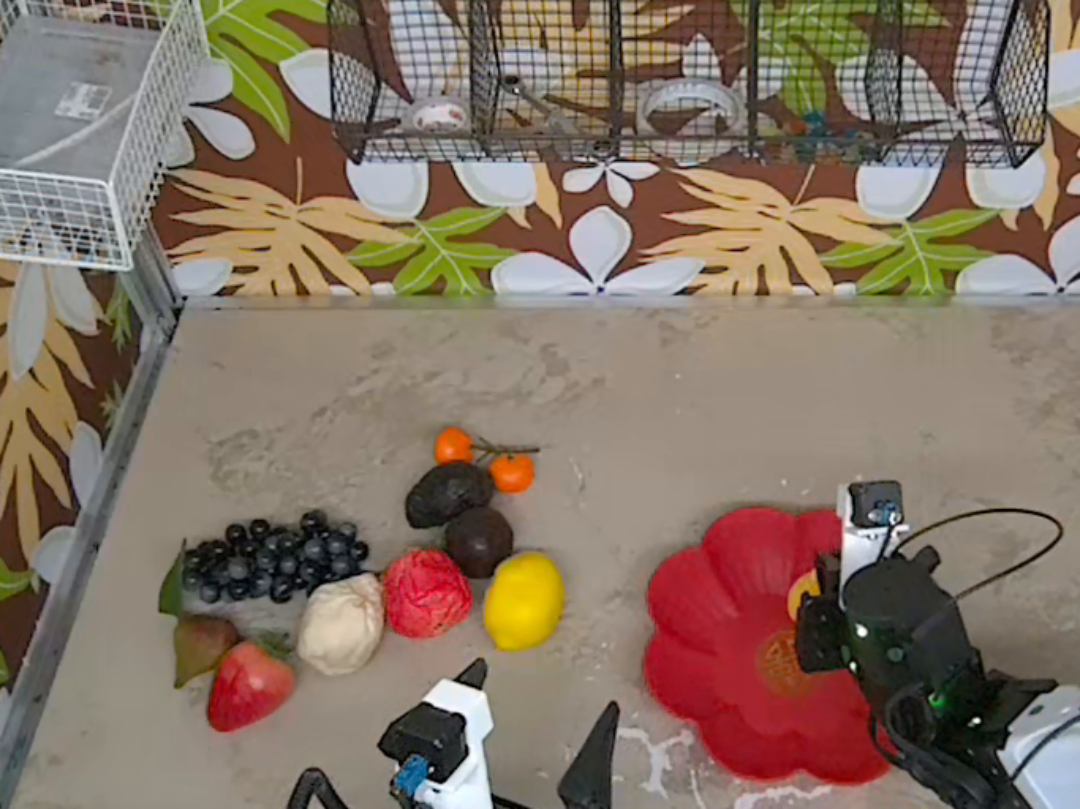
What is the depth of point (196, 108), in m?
1.076
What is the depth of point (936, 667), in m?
0.699
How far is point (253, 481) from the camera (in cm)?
108.5
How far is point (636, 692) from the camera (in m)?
0.939
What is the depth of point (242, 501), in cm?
107.2
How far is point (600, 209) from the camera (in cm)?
117.7
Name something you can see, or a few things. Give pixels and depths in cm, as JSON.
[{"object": "black grape bunch", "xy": [253, 560], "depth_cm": 97.4}, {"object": "red strawberry", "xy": [252, 681], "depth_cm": 91.0}, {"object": "white wire basket", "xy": [35, 106], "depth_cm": 86.9}, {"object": "orange tangerine pair", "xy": [513, 468], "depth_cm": 106.1}, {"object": "black wire basket", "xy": [922, 29], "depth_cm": 98.1}, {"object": "red green fig", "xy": [200, 640], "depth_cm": 93.4}]
